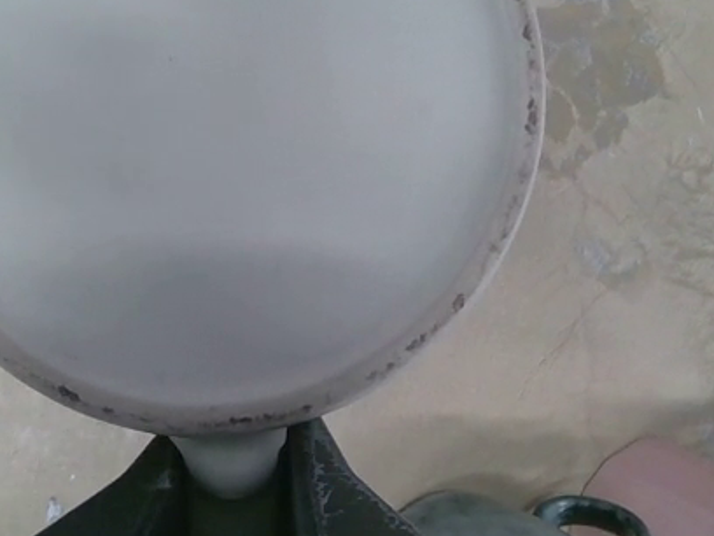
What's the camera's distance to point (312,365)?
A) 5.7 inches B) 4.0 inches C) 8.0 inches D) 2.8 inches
B) 4.0 inches

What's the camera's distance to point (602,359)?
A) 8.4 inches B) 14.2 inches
B) 14.2 inches

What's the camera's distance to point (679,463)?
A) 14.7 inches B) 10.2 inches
A) 14.7 inches

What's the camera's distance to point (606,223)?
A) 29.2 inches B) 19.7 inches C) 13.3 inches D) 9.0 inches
C) 13.3 inches

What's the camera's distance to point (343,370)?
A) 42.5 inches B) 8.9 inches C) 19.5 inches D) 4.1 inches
D) 4.1 inches

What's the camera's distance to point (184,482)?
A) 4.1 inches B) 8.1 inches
A) 4.1 inches

